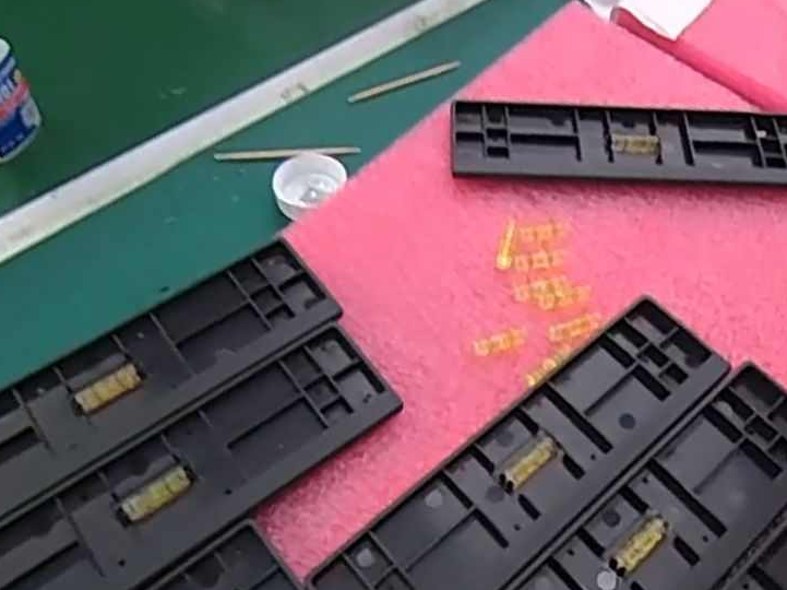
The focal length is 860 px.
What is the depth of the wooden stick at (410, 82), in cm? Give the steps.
Edges: (347, 101), (460, 63)
Actual size ≈ 5.8 cm
Size in pixels = √((460 − 347)² + (101 − 63)²) = 119 px
Distance = focal length × actual size ÷ size in pixels = 860 × 5.8 ÷ 119 = 41.9 cm
